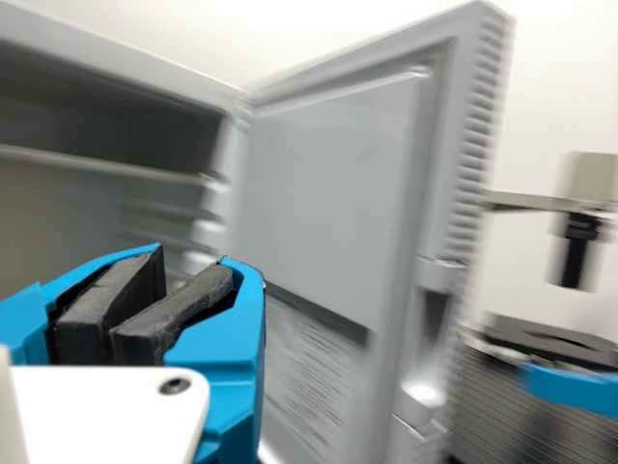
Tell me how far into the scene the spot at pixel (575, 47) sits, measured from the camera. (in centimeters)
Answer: 81.8
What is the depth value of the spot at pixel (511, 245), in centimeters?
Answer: 90.6
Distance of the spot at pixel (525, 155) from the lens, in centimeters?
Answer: 84.7
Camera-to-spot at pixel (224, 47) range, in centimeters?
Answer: 55.2
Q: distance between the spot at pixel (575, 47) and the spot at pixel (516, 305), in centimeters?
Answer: 51.3
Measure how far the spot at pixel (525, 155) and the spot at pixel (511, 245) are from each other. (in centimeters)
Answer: 18.6
